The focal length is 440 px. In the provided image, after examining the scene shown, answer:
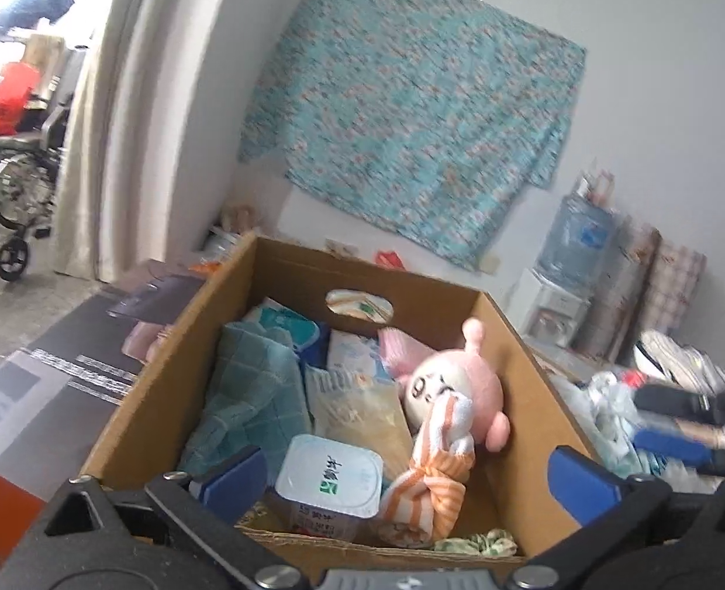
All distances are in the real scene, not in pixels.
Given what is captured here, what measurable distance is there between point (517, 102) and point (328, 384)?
1859 mm

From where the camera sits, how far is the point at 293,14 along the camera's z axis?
1754mm

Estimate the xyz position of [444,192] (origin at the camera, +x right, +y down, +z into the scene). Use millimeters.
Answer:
(366, -478, 1957)

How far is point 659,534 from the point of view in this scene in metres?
0.068

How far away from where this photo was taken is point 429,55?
176.3 centimetres

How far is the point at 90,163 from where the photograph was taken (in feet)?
4.382

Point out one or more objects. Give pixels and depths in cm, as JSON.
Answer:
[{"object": "pink plush toy", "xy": [462, 387], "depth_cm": 35.2}, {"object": "brown cardboard box", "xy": [527, 370], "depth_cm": 35.8}]

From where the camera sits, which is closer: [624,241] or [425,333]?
[425,333]

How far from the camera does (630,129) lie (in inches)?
67.70

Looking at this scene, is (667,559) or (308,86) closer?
(667,559)

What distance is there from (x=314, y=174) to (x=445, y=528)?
1.890m

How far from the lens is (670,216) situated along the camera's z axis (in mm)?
1804

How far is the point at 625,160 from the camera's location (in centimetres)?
176.9

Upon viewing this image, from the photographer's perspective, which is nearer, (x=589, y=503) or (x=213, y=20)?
(x=589, y=503)

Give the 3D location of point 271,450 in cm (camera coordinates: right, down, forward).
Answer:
(-7.1, 11.6, 31.3)

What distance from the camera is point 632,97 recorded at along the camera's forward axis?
1.667m

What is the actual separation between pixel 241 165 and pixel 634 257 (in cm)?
192.5

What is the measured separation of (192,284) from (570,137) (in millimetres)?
1800
